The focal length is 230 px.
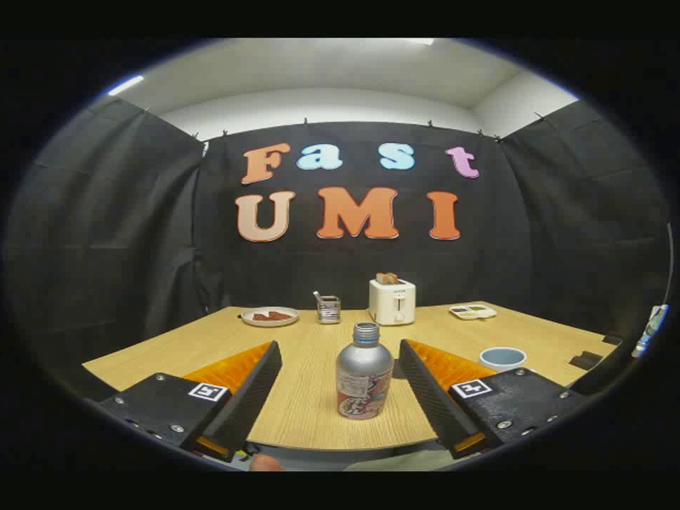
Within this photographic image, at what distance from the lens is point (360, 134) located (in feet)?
3.112

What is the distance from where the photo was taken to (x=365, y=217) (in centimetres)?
94.6

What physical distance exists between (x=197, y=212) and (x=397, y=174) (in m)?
0.994

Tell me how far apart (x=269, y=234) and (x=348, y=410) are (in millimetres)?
892

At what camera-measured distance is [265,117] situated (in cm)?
103.4

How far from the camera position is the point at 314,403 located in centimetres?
26.4

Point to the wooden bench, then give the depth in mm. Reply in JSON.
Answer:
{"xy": [304, 397], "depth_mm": 280}

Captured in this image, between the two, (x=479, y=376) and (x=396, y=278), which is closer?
(x=479, y=376)

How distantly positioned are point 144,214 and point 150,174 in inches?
8.51

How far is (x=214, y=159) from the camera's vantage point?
1013mm

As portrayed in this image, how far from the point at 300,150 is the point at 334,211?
0.384m

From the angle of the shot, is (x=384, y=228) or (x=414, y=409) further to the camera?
(x=384, y=228)

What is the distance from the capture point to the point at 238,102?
1054 millimetres

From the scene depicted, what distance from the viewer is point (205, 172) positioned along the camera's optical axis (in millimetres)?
1016

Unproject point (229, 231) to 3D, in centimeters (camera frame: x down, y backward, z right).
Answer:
(-12.9, -100.3, -52.1)

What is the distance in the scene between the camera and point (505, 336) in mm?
440

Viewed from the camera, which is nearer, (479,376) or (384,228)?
(479,376)

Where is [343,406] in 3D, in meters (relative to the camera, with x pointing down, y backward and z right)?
(0.200, -0.214, 0.007)
